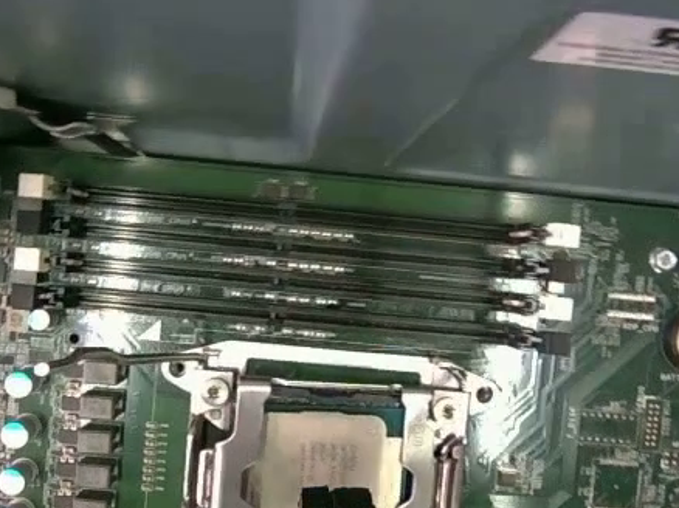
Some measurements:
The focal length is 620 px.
The depth of the spot at pixel <315, 304> is 7 inches.
Looking at the silver cpu cover at <437, 463> and the grey case wall at <268, 41>, what sits nearer the lens is the grey case wall.
Relative to the camera, the spot at pixel <10, 177> sits at a depth of 7 inches.
In camera coordinates, the spot at pixel <303, 344> has a depth of 7 inches.
The estimated depth of the spot at pixel <552, 432> from the camera is 8 inches.
From the spot at pixel <315, 304> to the spot at pixel <509, 124> it is 3 inches.
